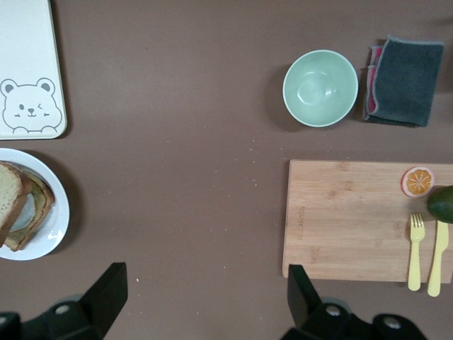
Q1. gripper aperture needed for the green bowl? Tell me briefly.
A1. Roughly 11.7 centimeters.

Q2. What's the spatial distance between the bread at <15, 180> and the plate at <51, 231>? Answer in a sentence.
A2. They're about 12.4 centimeters apart.

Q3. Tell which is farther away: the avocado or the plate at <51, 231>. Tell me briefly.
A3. Probably the plate.

